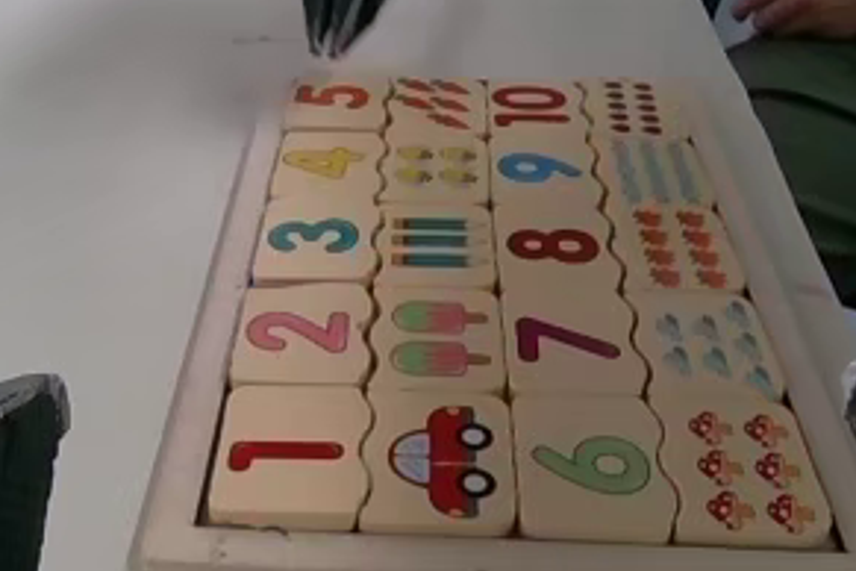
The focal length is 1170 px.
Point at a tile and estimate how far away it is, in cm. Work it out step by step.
Pixel: (439, 448)
Edge pixels: (366, 463), (513, 463)
Size in the image = 513 − 366 = 147 px
Actual size ≈ 2.7 cm
Distance from the camera = focal length × actual size ÷ size in the image = 1170 × 2.7 ÷ 147 = 21.5 cm
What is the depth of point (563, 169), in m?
0.31
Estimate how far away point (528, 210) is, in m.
0.29
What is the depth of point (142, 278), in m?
0.27
